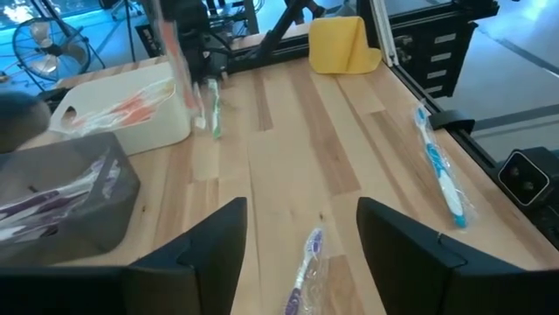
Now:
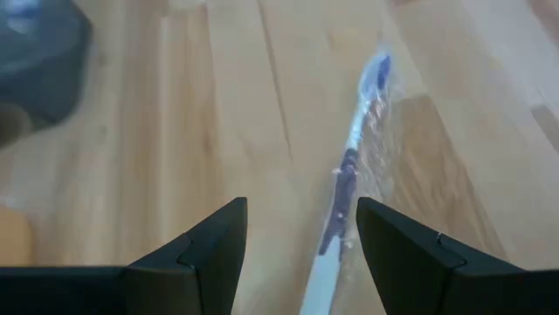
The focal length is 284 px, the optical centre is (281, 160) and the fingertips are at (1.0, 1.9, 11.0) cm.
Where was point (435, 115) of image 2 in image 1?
[347, 270]
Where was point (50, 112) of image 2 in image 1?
[104, 245]
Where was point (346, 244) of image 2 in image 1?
out of view
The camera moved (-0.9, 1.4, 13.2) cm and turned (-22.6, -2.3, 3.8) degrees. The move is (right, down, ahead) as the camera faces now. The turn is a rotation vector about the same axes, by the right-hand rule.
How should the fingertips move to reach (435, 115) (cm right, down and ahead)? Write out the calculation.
Same point in image 1: (347, 270)
Lens distortion: small
Corrected for the turn = (347, 270) rotated by (22.6, 2.3, -3.8) degrees = (358, 149)
Shift in x = 358 - 435 = -77 px
Pixels from centre = 358 - 281 = 77 px
Depth = (focal length * move right - pixels from centre * move ahead) / shift = (284 * (-0.9) - 77 * 13.2) / (-77) = (-255.6 - 1016.4) / (-77) = -1272 / (-77) = 16.5 cm
Right of the camera = (x - centre x) * depth / focal length = (435 - 281) * 16.5 / 284 = 8.9 cm
Down from the camera = (y - centre y) * depth / focal length = (115 - 160) * 16.5 / 284 = -2.6 cm
From the fingertips = (right, down, depth) - fingertips = (8.9, -2.6, 16.5) - (1.0, 1.9, 11.0) = (7.9, -4.5, 5.5) cm
Between the fingers? no
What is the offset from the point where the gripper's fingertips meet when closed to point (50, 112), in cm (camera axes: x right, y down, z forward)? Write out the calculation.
Same point in image 1: (104, 245)
Lens distortion: small
Corrected for the turn = (104, 245) rotated by (22.6, 2.3, -3.8) degrees = (129, 140)
Shift in x = 129 - 50 = 79 px
Pixels from centre = 129 - 281 = -152 px
Depth = (focal length * move right - pixels from centre * move ahead) / shift = (284 * (-0.9) - (-152) * 13.2) / 79 = (-255.6 - (-2006.4)) / 79 = 1750.8 / 79 = 22.2 cm
Right of the camera ≈ -18.3 cm
Down from the camera ≈ -3.8 cm
From the fingertips = (right, down, depth) - fingertips = (-18.3, -3.8, 22.2) - (1.0, 1.9, 11.0) = (-19.3, -5.7, 11.2) cm
Between the fingers? no
